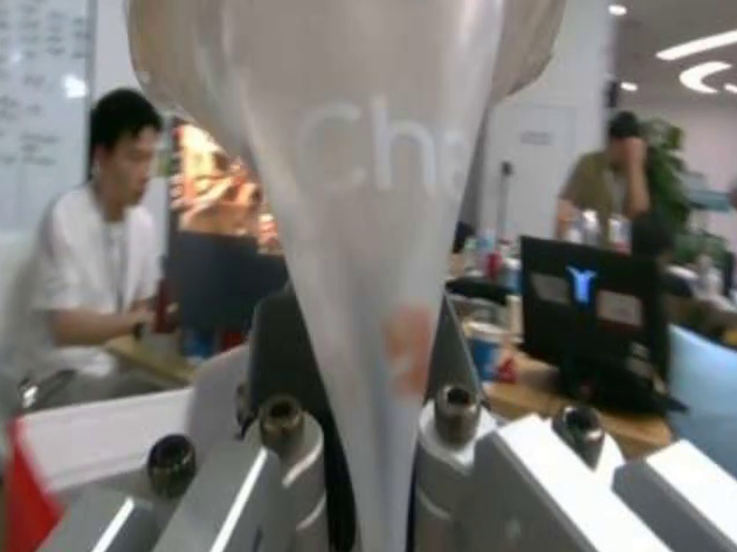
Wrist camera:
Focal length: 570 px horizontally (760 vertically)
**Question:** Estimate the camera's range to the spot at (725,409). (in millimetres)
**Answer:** 1877 millimetres

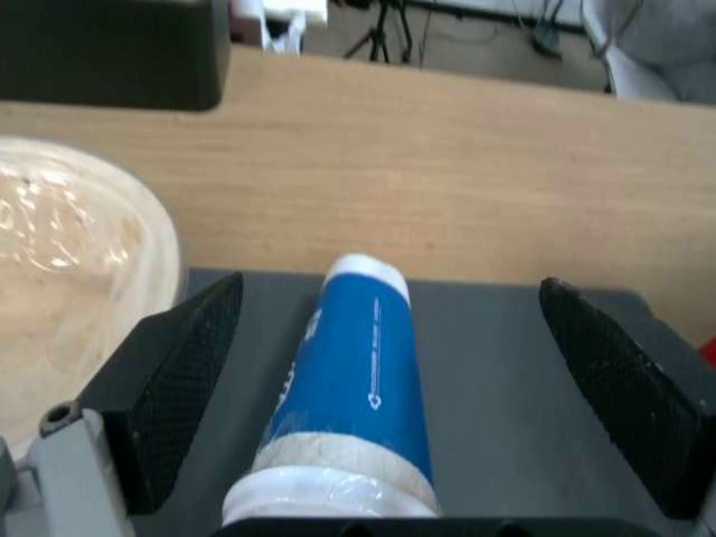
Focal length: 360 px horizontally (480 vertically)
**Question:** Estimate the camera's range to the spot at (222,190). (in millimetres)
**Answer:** 290 millimetres

